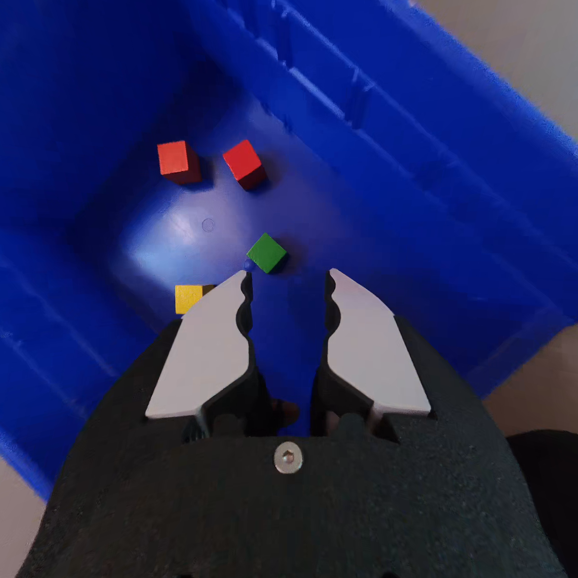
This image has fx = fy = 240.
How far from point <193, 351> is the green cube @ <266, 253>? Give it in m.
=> around 0.094m
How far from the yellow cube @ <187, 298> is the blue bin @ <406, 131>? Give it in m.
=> around 0.155m
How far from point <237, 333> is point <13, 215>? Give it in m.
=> around 0.197m
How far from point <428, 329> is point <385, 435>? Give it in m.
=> around 0.133m
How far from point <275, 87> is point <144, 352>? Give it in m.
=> around 0.163m
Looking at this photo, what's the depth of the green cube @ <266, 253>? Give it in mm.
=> around 161mm
